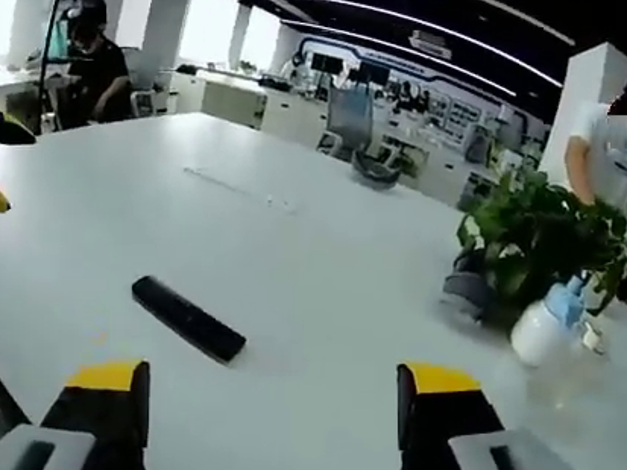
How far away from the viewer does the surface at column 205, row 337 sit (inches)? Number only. 12.4
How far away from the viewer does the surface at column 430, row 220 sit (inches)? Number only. 35.1
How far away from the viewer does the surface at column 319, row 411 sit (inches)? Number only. 11.4
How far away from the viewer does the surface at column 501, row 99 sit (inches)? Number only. 188.6
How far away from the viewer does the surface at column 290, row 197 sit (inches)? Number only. 28.9
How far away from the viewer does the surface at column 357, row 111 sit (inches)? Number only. 95.9
